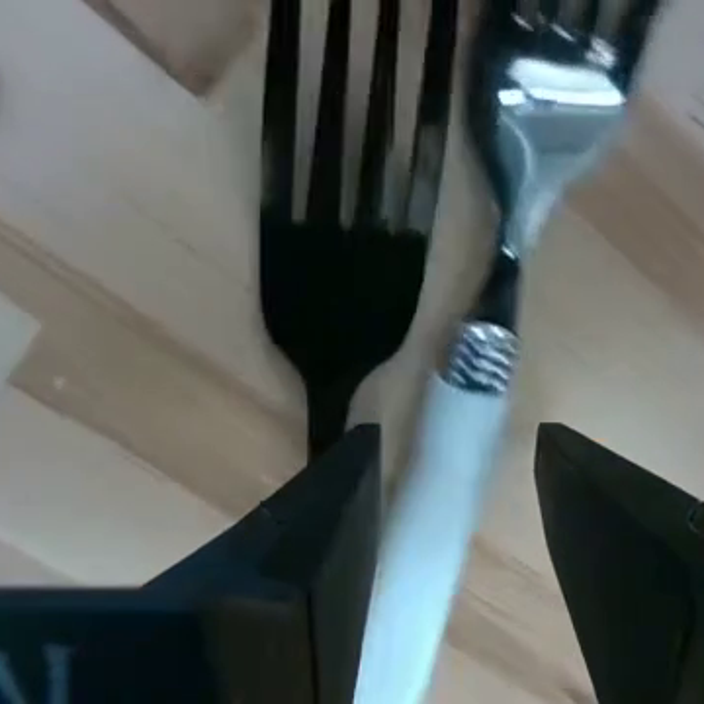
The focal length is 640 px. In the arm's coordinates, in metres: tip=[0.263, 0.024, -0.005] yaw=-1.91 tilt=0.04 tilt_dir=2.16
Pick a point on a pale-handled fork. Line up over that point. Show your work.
Pale-handled fork: pixel (456, 450)
Spot straight below the gripper: (476, 456)
Offset right in the picture: about -0.004 m
Offset up in the picture: about 0.002 m
Picture right, in the arm's axes = (cos(yaw), sin(yaw)) = (cos(-1.91), sin(-1.91)) = (-0.333, -0.943)
Picture up, in the arm's axes = (-sin(yaw), cos(yaw)) = (0.943, -0.333)
Move = offset right * picture right + offset up * picture up = -0.004 * (-0.333, -0.943) + 0.002 * (0.943, -0.333) = (0.003, 0.003) m
Target = tip + move = (0.263, 0.024) + (0.003, 0.003) = (0.266, 0.027) m
Length of the move = sqrt(0.003^2 + 0.003^2) = 0.004 m
Already lined up (within 0.02 m)? 0.004 < 0.02, so yes
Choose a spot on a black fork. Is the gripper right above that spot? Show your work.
Black fork: pixel (339, 294)
Spot straight below the gripper: (476, 456)
Offset right in the picture: about -0.023 m
Offset up in the picture: about 0.028 m
Picture right, in the arm's axes = (cos(yaw), sin(yaw)) = (cos(-1.91), sin(-1.91)) = (-0.333, -0.943)
Picture up, in the arm's axes = (-sin(yaw), cos(yaw)) = (0.943, -0.333)
Move = offset right * picture right + offset up * picture up = -0.023 * (-0.333, -0.943) + 0.028 * (0.943, -0.333) = (0.034, 0.012) m
Target = tip + move = (0.263, 0.024) + (0.034, 0.012) = (0.297, 0.036) m
Length of the move = sqrt(0.034^2 + 0.012^2) = 0.036 m
Lined up (within 0.02 m)? 0.036 >= 0.02, so no
